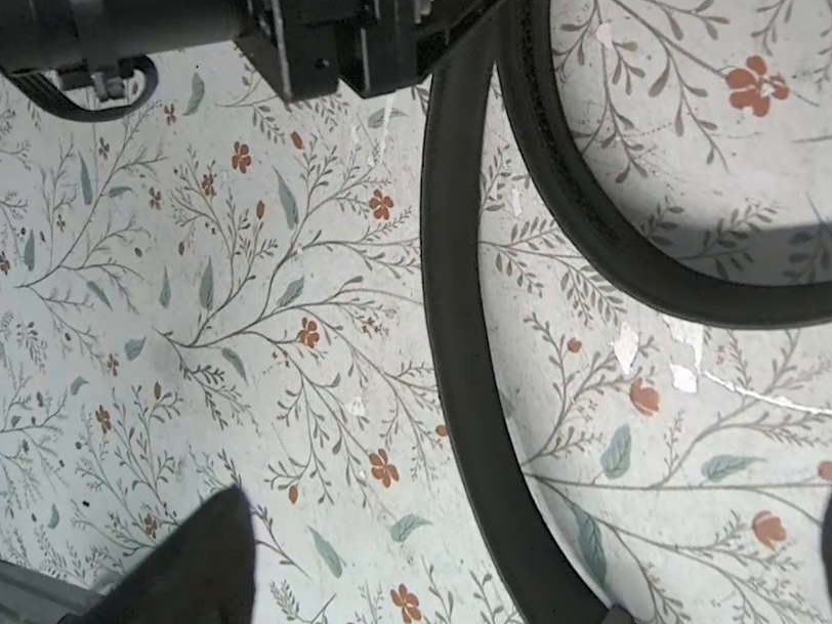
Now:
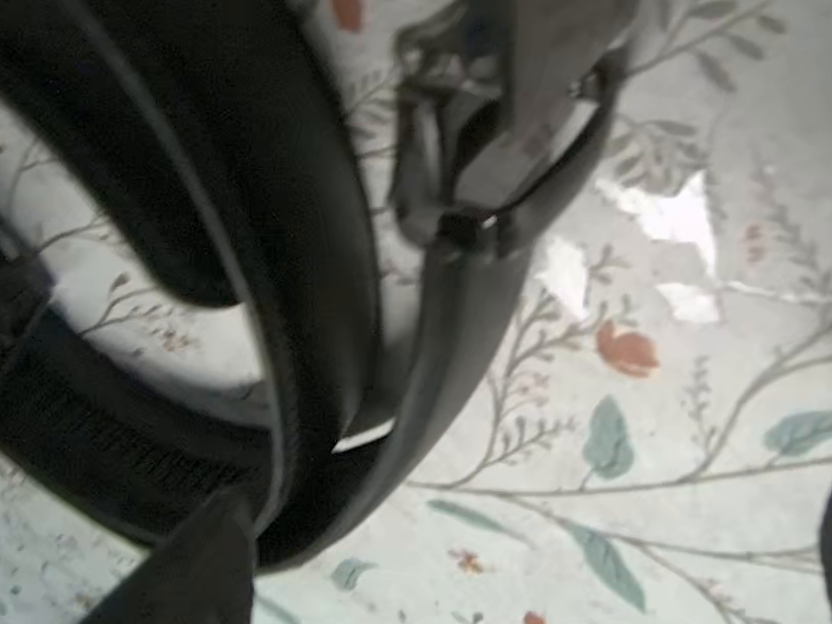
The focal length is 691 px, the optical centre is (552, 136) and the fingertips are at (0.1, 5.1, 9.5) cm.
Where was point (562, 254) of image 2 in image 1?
[627, 335]
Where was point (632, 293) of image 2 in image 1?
[656, 365]
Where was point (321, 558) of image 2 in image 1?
[390, 509]
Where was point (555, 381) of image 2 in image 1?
[600, 408]
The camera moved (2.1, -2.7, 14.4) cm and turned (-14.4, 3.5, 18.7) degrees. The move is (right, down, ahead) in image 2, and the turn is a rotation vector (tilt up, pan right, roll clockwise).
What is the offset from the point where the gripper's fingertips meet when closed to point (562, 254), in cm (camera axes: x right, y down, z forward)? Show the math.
Same point in image 1: (627, 335)
Lens distortion: small, but non-square pixels can throw off triangulation
Estimated depth ≈ 13.3 cm
Right of the camera ≈ 0.2 cm
Down from the camera ≈ 2.1 cm
From the fingertips = (right, down, depth) − fingertips = (0.2, 2.1, 13.3) − (0.1, 5.1, 9.5) = (0.1, -3.0, 3.8) cm
Would the fingertips close on that exact spot? no
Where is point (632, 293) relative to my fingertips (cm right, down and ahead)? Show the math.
Same point in image 1: (656, 365)
Lens distortion: small, but non-square pixels can throw off triangulation
Estimated depth ≈ 13.1 cm
Right of the camera ≈ 1.5 cm
Down from the camera ≈ 2.8 cm
From the fingertips = (right, down, depth) − fingertips = (1.5, 2.8, 13.1) − (0.1, 5.1, 9.5) = (1.4, -2.3, 3.6) cm
Would the fingertips close on that exact spot? no
